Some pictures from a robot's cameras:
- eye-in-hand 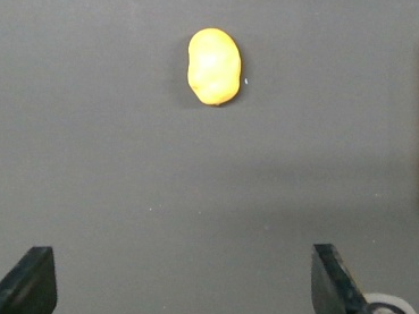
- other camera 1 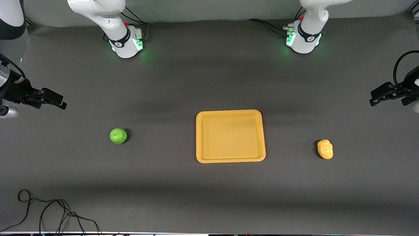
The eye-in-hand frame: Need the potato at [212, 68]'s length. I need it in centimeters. roughly 9.5 centimetres
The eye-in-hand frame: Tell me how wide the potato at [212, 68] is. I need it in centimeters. roughly 6.7 centimetres
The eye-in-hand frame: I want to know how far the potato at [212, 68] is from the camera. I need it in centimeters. roughly 53.0 centimetres
